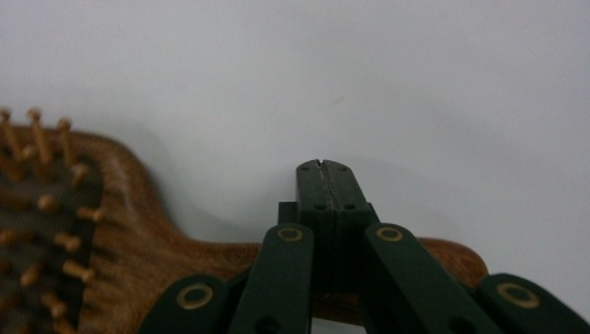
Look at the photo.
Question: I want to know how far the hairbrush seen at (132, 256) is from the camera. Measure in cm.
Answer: 8.4 cm

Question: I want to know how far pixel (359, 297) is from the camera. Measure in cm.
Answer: 7.7 cm

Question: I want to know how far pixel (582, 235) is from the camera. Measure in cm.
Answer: 11.9 cm

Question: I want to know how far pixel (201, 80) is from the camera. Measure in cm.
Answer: 11.9 cm

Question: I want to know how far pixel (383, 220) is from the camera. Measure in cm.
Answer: 11.5 cm

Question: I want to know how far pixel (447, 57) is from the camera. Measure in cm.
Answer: 13.0 cm

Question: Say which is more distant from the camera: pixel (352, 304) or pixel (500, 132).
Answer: pixel (500, 132)

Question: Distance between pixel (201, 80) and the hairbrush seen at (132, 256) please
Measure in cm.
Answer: 7.0 cm

